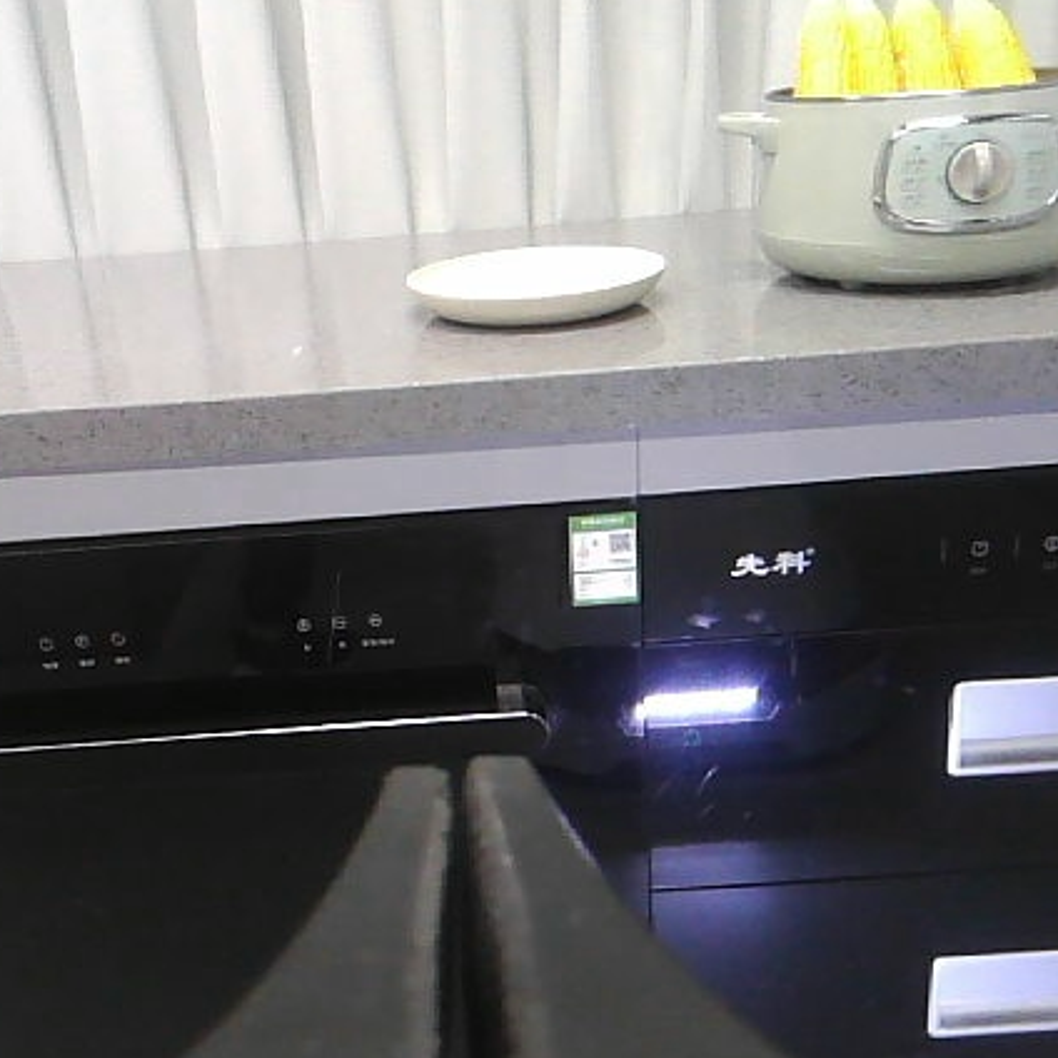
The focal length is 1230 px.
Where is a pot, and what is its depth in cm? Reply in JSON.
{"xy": [939, 188], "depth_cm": 81.5}
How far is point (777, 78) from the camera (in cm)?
128.3
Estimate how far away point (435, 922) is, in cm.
8.8
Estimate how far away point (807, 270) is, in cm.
90.2
